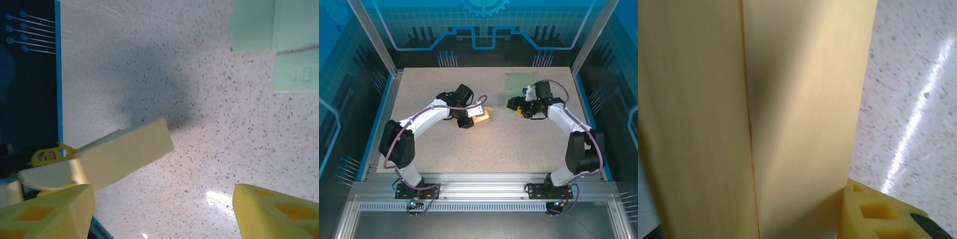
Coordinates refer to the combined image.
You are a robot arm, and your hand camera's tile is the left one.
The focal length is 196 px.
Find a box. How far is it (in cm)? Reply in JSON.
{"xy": [127, 151], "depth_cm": 19.2}
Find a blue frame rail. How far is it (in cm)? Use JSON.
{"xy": [57, 74], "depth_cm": 72.2}
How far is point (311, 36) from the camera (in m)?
0.160
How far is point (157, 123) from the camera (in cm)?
21.1
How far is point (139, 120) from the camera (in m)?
0.344
